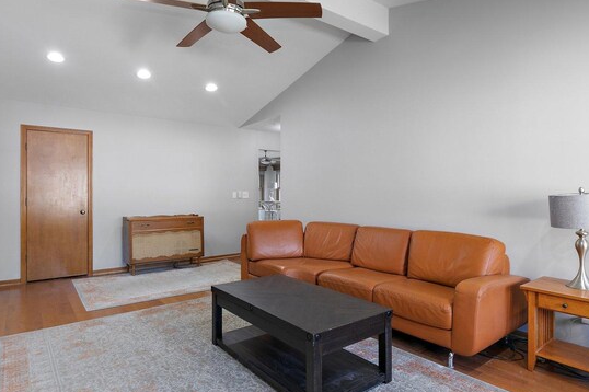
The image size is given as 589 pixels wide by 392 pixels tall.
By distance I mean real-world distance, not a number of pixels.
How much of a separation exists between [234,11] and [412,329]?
259cm

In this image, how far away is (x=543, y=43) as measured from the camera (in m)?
2.88

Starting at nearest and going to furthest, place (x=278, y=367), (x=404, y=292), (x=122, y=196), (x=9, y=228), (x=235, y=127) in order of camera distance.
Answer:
(x=278, y=367) < (x=404, y=292) < (x=9, y=228) < (x=122, y=196) < (x=235, y=127)

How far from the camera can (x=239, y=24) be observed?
250cm

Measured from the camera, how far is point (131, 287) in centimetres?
452

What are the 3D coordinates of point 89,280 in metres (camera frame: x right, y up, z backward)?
(-2.79, -1.15, -4.87)

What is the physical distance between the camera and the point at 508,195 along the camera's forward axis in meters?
3.10

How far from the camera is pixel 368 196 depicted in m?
4.27

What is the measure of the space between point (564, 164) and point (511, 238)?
0.70 meters

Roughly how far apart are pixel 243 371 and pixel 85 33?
3.57m

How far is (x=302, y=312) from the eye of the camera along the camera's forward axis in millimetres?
2207

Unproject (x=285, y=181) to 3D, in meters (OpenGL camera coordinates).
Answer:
(-0.15, 0.23, -5.50)

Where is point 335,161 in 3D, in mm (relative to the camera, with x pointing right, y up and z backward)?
(529, 447, -4684)

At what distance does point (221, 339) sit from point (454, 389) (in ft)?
5.28

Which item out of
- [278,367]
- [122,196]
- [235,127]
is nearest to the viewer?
[278,367]

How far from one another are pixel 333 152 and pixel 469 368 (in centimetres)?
290

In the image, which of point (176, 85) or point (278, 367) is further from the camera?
point (176, 85)

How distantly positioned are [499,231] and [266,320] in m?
2.20

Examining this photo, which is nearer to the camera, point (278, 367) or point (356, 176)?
point (278, 367)

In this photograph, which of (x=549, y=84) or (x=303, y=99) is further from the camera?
(x=303, y=99)

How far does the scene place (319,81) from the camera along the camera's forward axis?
489cm

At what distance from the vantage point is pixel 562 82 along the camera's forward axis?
2799 millimetres

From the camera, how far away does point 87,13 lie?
339cm
